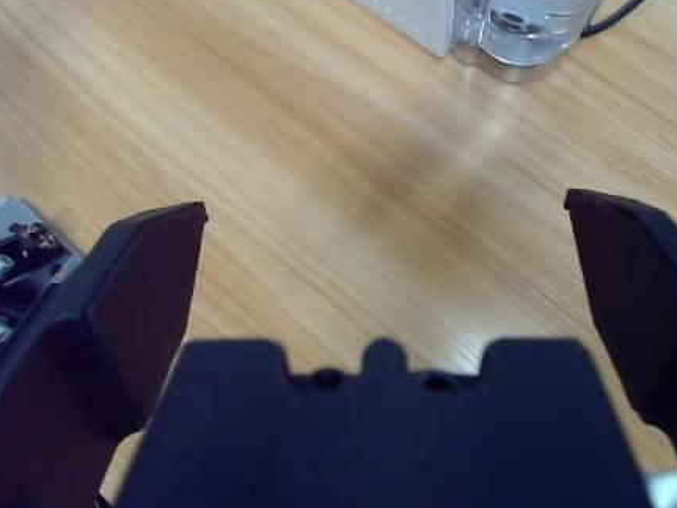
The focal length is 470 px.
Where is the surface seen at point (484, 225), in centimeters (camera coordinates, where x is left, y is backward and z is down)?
(-9.7, -30.2, -1.9)

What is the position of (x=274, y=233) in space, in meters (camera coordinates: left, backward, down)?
(0.044, -0.330, -0.014)

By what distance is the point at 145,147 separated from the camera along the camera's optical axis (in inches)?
13.99

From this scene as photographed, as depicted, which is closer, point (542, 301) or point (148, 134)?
point (542, 301)

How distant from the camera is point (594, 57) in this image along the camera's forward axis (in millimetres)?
295

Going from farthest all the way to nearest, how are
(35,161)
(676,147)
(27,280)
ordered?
(35,161) → (27,280) → (676,147)

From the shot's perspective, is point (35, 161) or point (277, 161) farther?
point (35, 161)

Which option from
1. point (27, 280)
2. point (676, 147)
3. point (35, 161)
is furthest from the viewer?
point (35, 161)

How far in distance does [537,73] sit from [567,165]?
0.212 feet

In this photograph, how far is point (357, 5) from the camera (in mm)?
333

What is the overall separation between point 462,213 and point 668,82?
16.1 centimetres

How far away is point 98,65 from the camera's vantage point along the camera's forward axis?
370 mm

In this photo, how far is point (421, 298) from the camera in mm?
306

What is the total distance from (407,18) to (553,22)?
0.098m

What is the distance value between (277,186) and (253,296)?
7.8 centimetres

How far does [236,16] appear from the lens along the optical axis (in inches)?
13.81

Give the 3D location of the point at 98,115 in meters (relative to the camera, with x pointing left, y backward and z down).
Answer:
(0.181, -0.366, -0.105)

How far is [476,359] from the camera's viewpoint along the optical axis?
0.296m

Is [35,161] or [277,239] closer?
[277,239]

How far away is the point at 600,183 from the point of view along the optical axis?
289 mm

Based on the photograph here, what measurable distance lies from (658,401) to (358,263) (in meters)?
0.238

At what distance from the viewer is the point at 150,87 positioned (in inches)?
14.14

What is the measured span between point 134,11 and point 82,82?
6.8 cm
